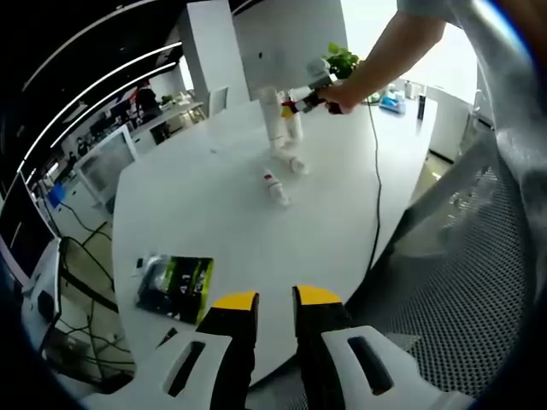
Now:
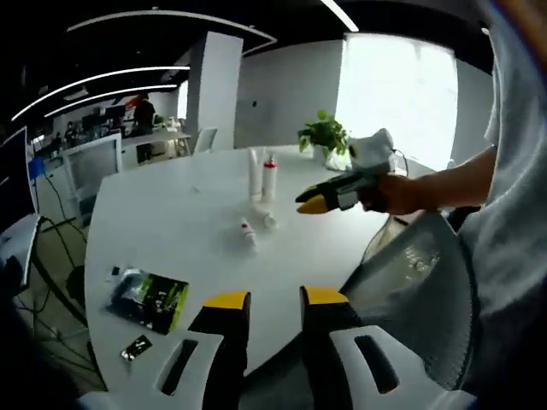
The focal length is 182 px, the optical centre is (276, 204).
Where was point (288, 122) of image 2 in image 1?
[300, 63]
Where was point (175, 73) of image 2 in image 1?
[170, 52]
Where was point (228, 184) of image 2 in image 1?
[247, 135]
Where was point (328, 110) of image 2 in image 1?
[339, 43]
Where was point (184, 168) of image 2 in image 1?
[200, 134]
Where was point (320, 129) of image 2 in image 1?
[335, 62]
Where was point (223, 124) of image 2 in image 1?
[233, 82]
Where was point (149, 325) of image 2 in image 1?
[177, 316]
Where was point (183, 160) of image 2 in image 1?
[198, 126]
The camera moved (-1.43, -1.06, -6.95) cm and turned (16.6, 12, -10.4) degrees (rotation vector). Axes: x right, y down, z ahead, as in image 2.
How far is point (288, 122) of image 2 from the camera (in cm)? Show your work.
Same point in image 1: (300, 63)
Lens distortion: too large to triangulate
Estimated depth ≈ 287.3 cm
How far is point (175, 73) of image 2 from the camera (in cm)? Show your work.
Same point in image 1: (170, 52)
Lens distortion: too large to triangulate
Estimated depth ≈ 377.5 cm
